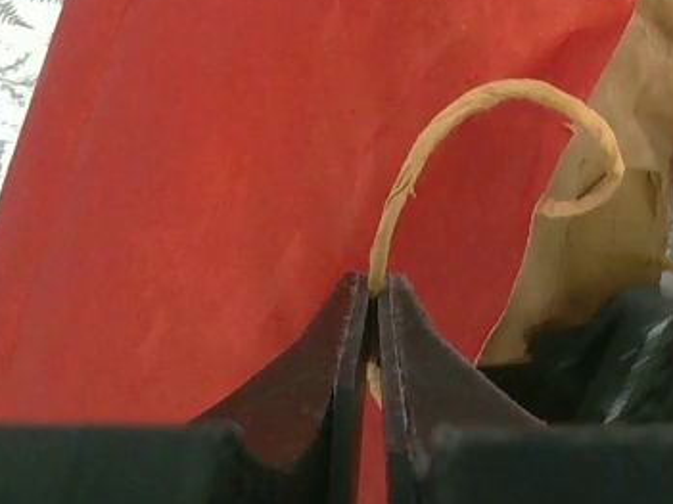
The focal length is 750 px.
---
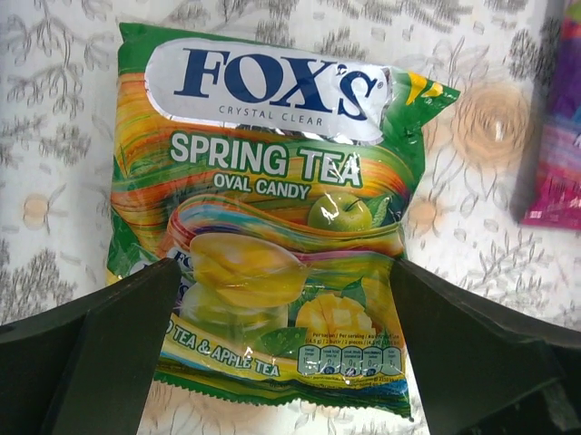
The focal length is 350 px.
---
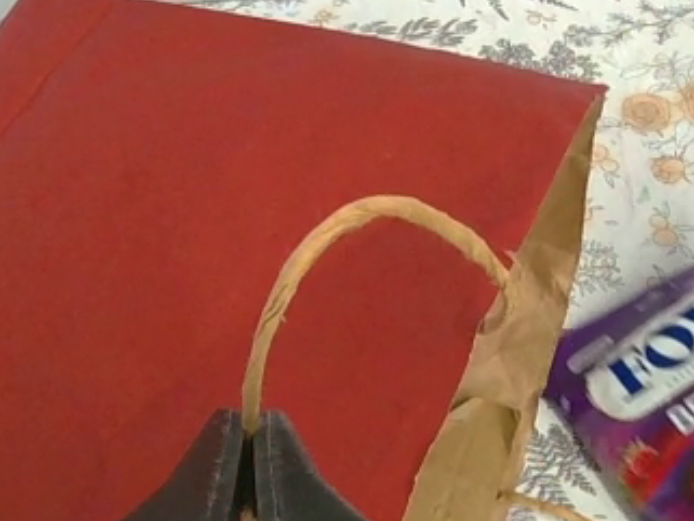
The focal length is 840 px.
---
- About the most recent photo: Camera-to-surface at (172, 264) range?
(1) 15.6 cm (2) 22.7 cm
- (2)
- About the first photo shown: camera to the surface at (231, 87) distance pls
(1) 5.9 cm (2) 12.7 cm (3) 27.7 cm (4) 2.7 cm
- (3)
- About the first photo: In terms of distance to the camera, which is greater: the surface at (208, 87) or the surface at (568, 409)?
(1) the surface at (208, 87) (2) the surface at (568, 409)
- (1)
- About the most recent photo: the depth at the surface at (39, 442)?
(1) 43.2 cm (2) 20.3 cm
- (2)
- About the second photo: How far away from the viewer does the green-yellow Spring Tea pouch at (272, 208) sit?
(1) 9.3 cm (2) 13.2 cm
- (2)
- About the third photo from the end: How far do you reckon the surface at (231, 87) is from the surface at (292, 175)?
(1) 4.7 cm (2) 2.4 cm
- (1)
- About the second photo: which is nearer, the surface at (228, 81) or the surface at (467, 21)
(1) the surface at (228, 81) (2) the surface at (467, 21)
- (1)
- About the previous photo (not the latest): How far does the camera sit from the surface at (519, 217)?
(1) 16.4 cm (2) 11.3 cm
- (1)
